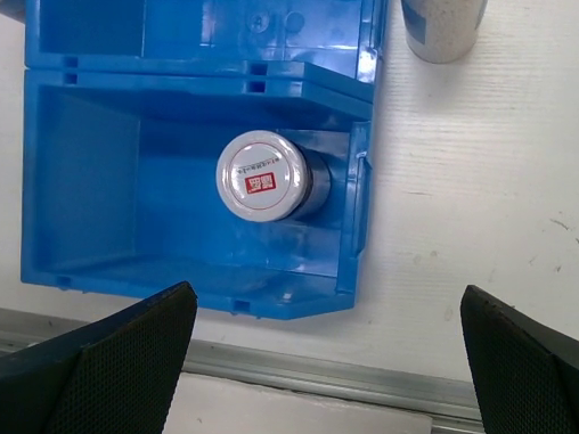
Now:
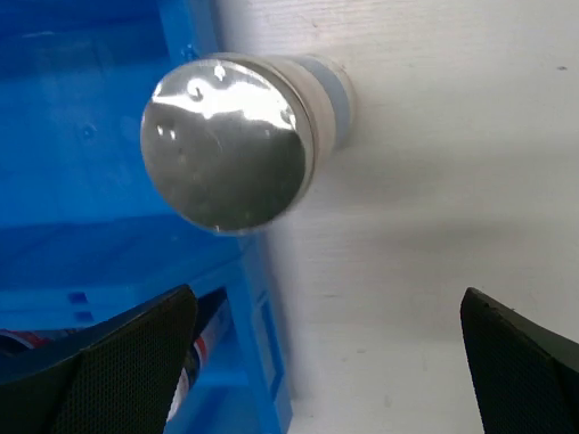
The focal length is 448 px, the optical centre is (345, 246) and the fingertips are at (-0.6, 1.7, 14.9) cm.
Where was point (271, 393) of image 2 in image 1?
[355, 252]
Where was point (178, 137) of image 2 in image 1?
out of view
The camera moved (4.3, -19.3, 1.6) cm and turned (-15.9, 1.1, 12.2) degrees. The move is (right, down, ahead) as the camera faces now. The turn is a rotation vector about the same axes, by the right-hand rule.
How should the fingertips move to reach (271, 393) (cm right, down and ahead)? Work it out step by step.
Same point in image 1: (355, 252)
Lens distortion: small
Without the rotation = (355, 252) rotated by (15.9, -1.1, -12.2) degrees = (334, 124)
Disparity in y = 124 - 393 = -269 px
Pixels from centre = 124 - 246 = -122 px
Depth = (focal length · move down - pixels from centre · move ahead) / disparity = (448 · (-19.3) - (-122) · 1.6) / (-269) = (-8646.4 - (-195.2)) / (-269) = -8451.2 / (-269) = 31.4 cm
Right of the camera = (x - centre x) · depth / focal length = (271 - 345) · 31.4 / 448 = -5.2 cm
Down from the camera = (y - centre y) · depth / focal length = (393 - 246) · 31.4 / 448 = 10.3 cm
From the fingertips = (right, down, depth) - fingertips = (-5.2, 10.3, 31.4) - (-0.6, 1.7, 14.9) = (-4.6, 8.6, 16.5) cm
Between the fingers? no
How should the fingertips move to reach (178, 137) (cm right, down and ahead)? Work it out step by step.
Same point in image 1: out of view, so can't triangulate
Estimated depth ≈ 14.2 cm
Right of the camera = (x - centre x) · depth / focal length = (178 - 345) · 14.2 / 448 = -5.3 cm
Down from the camera = (y - centre y) · depth / focal length = (137 - 246) · 14.2 / 448 = -3.5 cm
From the fingertips = (right, down, depth) - fingertips = (-5.3, -3.5, 14.2) - (-0.6, 1.7, 14.9) = (-4.7, -5.2, -0.7) cm
Between the fingers? no
